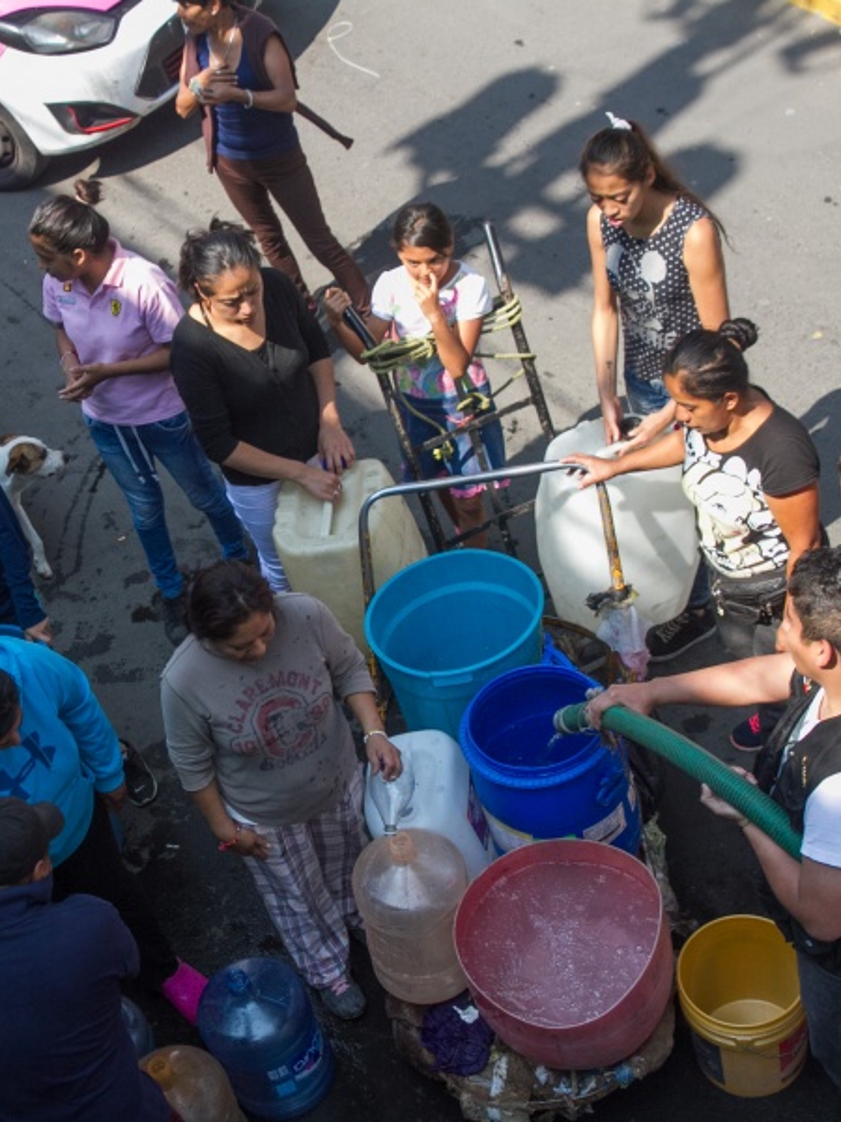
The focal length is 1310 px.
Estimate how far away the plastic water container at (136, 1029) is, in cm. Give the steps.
Opposite edges: (125, 997), (148, 1055)
Physical size across the line of sight ≈ 17.6 cm
Size in pixels = √((148 - 125)² + (1055 - 997)²) = 62 px
Depth = focal length × physical size / size in pixels = 1310 × 17.6 / 62 = 371.9 cm
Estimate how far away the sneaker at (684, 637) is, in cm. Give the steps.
Opposite edges: (647, 649), (714, 613)
Physical size across the line of sight ≈ 27.5 cm
Size in pixels = √((714 - 647)² + (649 - 613)²) = 76 px
Depth = focal length × physical size / size in pixels = 1310 × 27.5 / 76 = 474.0 cm
